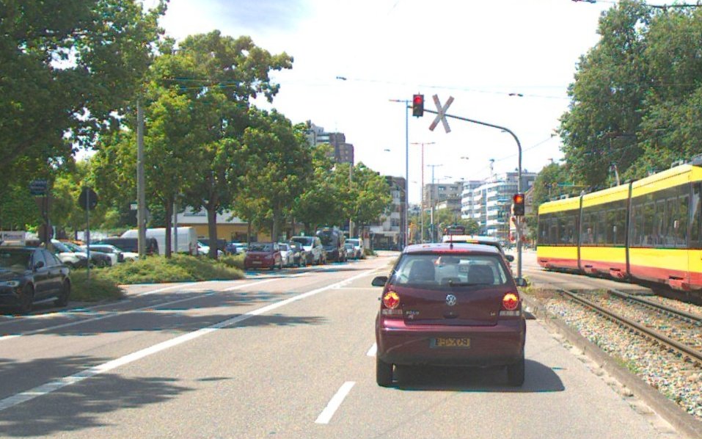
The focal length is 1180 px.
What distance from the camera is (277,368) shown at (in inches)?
563

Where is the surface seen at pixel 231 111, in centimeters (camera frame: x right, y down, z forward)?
(-611, -531, 6220)

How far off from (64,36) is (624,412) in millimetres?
24988

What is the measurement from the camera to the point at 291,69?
2524 inches

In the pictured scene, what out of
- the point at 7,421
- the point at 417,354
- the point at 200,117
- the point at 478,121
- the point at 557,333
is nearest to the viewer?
the point at 7,421

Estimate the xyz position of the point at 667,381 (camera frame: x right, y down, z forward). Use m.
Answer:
(3.57, 1.75, 13.10)

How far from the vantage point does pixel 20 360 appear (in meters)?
15.7

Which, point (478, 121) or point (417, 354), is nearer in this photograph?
point (417, 354)

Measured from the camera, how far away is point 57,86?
32480mm

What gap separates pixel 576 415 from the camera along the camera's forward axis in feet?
34.2

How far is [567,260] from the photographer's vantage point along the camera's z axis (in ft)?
174

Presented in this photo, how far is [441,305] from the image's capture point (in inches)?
476

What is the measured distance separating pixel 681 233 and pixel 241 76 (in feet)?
118

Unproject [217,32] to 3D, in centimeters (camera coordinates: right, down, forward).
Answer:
(-682, -916, 6204)

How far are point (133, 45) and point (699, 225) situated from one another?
53.9ft

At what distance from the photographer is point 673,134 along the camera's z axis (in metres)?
77.0

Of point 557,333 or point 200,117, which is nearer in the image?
point 557,333

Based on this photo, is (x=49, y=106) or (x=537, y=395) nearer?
(x=537, y=395)

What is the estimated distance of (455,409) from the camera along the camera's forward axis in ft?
35.6

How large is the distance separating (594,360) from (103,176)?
49.2 m

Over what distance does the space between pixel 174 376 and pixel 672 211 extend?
21.0m

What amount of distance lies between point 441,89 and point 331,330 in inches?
887

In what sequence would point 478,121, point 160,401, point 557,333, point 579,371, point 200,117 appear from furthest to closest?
point 200,117 → point 478,121 → point 557,333 → point 579,371 → point 160,401
